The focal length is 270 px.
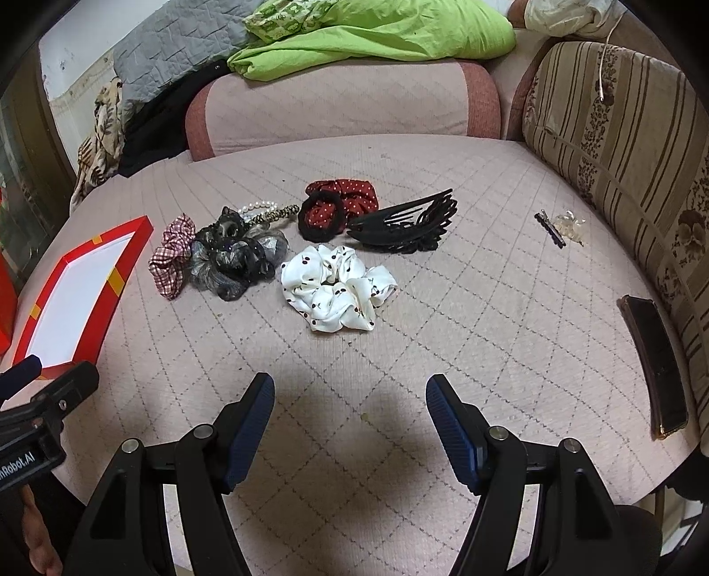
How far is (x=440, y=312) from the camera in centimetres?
20.8

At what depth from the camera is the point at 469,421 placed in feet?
0.26

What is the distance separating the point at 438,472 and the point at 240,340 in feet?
0.57

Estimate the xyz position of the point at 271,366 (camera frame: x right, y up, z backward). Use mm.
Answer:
(-57, -44, -191)

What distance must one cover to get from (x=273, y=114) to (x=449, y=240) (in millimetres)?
506

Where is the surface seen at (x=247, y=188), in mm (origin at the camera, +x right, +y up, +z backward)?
(-158, 179, -370)

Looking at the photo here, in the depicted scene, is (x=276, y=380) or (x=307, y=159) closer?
(x=276, y=380)

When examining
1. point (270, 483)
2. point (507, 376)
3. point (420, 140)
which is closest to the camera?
point (270, 483)

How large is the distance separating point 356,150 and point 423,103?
229 mm

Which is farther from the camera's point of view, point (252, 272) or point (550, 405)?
point (252, 272)

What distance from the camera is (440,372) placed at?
177 millimetres

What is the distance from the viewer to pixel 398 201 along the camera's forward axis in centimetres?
30.9

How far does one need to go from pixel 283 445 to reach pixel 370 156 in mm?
425

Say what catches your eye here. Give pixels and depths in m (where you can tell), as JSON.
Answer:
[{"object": "dark phone", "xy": [656, 363]}, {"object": "red dotted scrunchie", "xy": [341, 202], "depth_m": 0.264}, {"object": "white cherry scrunchie", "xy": [339, 286], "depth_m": 0.185}, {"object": "clear clip", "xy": [561, 226]}, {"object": "pearl band", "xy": [259, 206]}, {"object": "red checked scrunchie", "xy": [171, 257], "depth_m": 0.204}]

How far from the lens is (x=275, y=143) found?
0.54 m

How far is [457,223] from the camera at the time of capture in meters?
0.28

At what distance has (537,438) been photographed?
0.433 ft

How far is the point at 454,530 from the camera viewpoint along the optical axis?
11.2 cm
